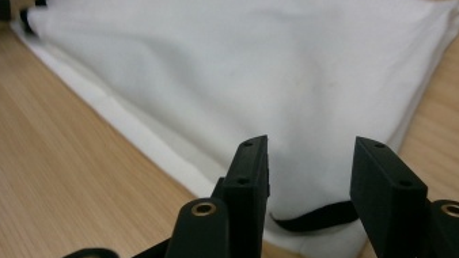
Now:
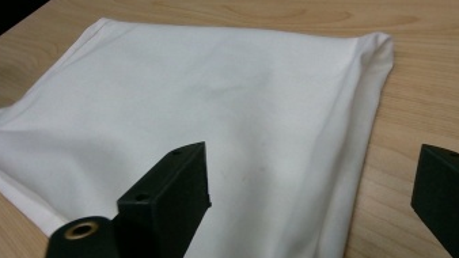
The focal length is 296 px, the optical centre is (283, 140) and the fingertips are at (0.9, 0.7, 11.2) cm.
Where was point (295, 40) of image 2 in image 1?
out of view
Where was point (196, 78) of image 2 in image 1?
[267, 0]
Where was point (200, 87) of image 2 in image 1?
[270, 9]
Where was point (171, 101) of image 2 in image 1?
[240, 15]
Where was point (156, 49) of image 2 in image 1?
out of view
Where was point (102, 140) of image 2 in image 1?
[165, 38]
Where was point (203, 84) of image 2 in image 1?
[273, 7]
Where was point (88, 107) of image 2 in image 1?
[151, 9]
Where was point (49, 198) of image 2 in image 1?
[107, 76]
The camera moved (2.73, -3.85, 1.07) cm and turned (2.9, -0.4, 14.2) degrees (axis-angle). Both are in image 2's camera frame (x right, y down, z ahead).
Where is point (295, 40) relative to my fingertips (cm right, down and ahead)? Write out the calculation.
In image 1: out of view, so can't triangulate
Depth ≈ 21.8 cm
Right of the camera = (x − centre x) × depth ÷ focal length = (295 − 283) × 21.8 ÷ 296 = 0.9 cm
Down from the camera = (y − centre y) × depth ÷ focal length = (40 − 140) × 21.8 ÷ 296 = -7.4 cm
Offset = (right, down, depth) − fingertips = (0.9, -7.4, 21.8) − (0.9, 0.7, 11.2) = (0.0, -8.1, 10.6) cm
Between the fingers? no
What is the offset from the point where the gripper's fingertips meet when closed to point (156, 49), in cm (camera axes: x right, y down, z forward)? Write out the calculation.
In image 1: out of view, so can't triangulate
Depth ≈ 25.5 cm
Right of the camera = (x − centre x) × depth ÷ focal length = (156 − 283) × 25.5 ÷ 296 = -10.9 cm
Down from the camera = (y − centre y) × depth ÷ focal length = (49 − 140) × 25.5 ÷ 296 = -7.8 cm
Offset = (right, down, depth) − fingertips = (-10.9, -7.8, 25.5) − (0.9, 0.7, 11.2) = (-11.8, -8.5, 14.3) cm
Between the fingers? no
